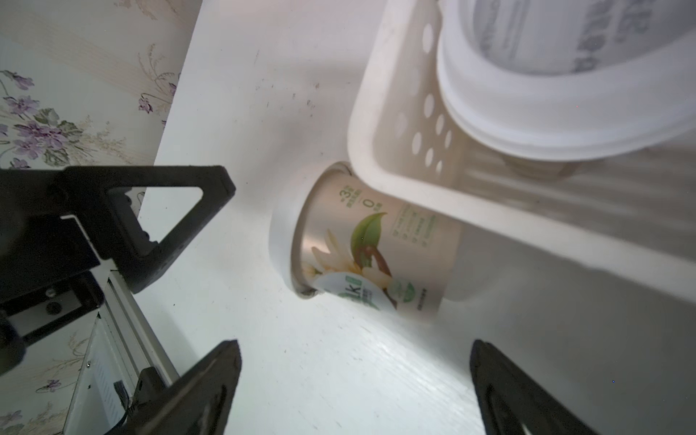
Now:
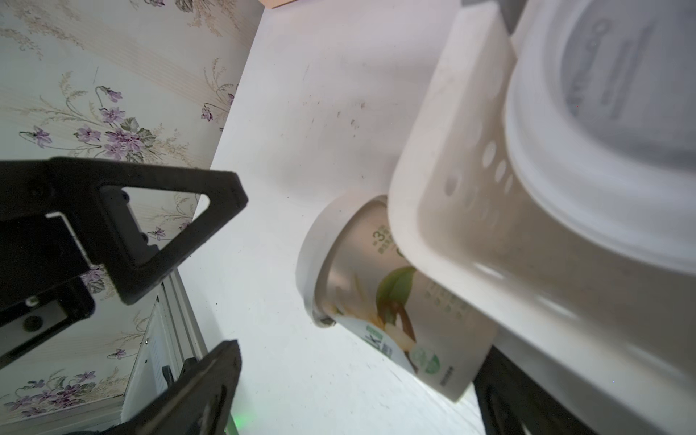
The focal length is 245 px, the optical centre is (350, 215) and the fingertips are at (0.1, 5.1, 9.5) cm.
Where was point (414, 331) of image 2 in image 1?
[389, 267]
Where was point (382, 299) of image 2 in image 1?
[356, 246]
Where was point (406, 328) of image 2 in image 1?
[382, 267]
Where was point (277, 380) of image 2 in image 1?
[250, 365]
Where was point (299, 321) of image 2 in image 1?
[269, 302]
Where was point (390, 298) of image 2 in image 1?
[363, 243]
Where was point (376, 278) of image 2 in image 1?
[348, 229]
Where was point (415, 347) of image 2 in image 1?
[392, 282]
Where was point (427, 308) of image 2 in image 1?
[397, 244]
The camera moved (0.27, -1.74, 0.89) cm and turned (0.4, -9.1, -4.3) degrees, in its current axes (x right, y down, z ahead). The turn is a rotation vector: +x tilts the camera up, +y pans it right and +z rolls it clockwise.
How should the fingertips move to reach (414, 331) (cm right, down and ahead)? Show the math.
In image 1: (389, 267)
Lens distortion: small
Corrected for the turn = (389, 267) rotated by (-0.4, 9.1, 4.3) degrees = (426, 275)
Parallax in y = 275 − 331 = -56 px
Pixels from centre = 275 − 215 = 60 px
Depth = (focal length × move down − pixels from centre × move ahead) / parallax = (245 × (-1.74) − 60 × 0.89) / (-56) = (-426.3 − 53.4) / (-56) = -479.7 / (-56) = 8.6 cm
Right of the camera ≈ 2.2 cm
Down from the camera ≈ 3.8 cm
Offset = (right, down, depth) − fingertips = (2.2, 3.8, 8.6) − (0.1, 5.1, 9.5) = (2.1, -1.3, -0.9) cm
Between the fingers? maybe
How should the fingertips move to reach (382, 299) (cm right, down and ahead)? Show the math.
In image 1: (356, 246)
Lens distortion: small
Corrected for the turn = (356, 246) rotated by (-0.4, 9.1, 4.3) degrees = (393, 250)
Parallax in y = 250 − 299 = -49 px
Pixels from centre = 250 − 215 = 35 px
Depth = (focal length × move down − pixels from centre × move ahead) / parallax = (245 × (-1.74) − 35 × 0.89) / (-49) = (-426.3 − 31.15) / (-49) = -457.45 / (-49) = 9.3 cm
Right of the camera ≈ 1.2 cm
Down from the camera ≈ 3.0 cm
Offset = (right, down, depth) − fingertips = (1.2, 3.0, 9.3) − (0.1, 5.1, 9.5) = (1.1, -2.1, -0.2) cm
Between the fingers? no
